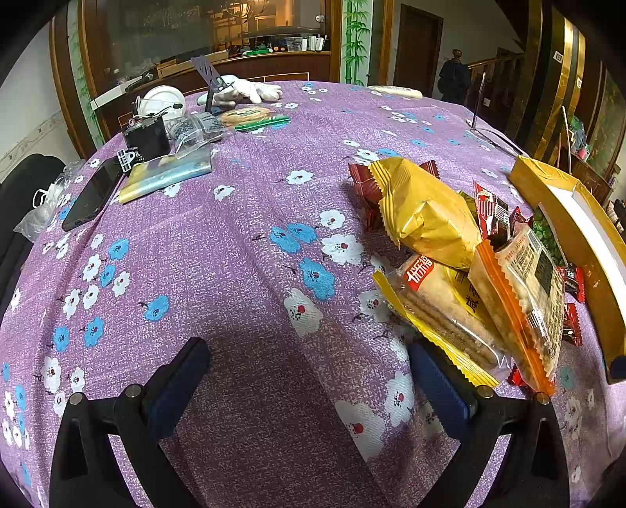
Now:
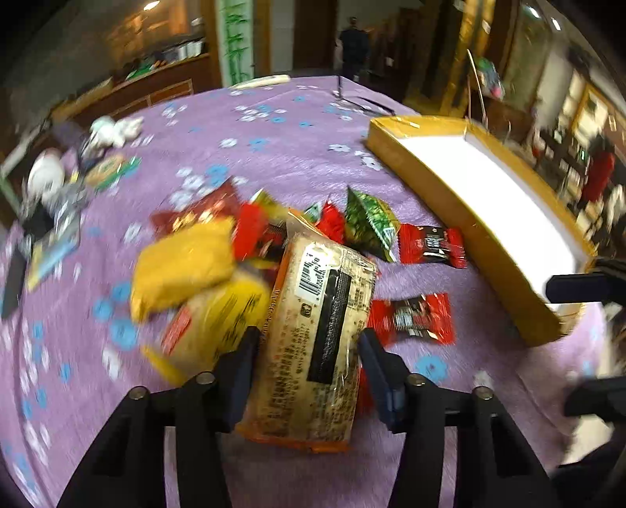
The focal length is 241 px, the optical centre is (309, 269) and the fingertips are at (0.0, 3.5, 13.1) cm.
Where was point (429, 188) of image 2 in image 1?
[564, 230]
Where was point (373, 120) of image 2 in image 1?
[520, 158]
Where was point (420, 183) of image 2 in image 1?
[557, 223]
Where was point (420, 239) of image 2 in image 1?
[562, 268]
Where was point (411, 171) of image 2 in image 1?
[551, 212]
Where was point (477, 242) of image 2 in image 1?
[595, 283]
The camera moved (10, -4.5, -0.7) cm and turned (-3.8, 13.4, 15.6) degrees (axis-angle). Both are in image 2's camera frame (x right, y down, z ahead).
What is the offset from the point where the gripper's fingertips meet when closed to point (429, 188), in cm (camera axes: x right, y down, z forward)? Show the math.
In image 1: (564, 230)
Lens distortion: too large to triangulate
Estimated depth ≈ 20.5 cm
Right of the camera ≈ 11.7 cm
Down from the camera ≈ -7.9 cm
From the fingertips = (right, down, depth) − fingertips = (11.7, -7.9, 20.5) − (0.0, 3.5, 13.1) = (11.7, -11.4, 7.4) cm
Between the fingers? no
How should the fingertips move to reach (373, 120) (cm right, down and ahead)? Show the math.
In image 1: (520, 158)
Lens distortion: too large to triangulate
Estimated depth ≈ 25.2 cm
Right of the camera ≈ 8.1 cm
Down from the camera ≈ -18.7 cm
From the fingertips = (right, down, depth) − fingertips = (8.1, -18.7, 25.2) − (0.0, 3.5, 13.1) = (8.1, -22.2, 12.1) cm
Between the fingers? no
